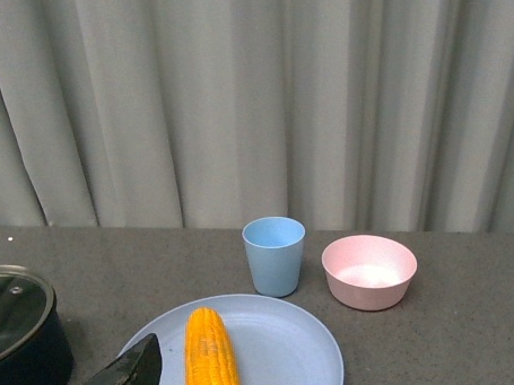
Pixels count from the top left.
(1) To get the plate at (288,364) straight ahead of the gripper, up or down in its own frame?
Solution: down
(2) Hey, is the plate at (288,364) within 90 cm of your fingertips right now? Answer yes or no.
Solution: yes
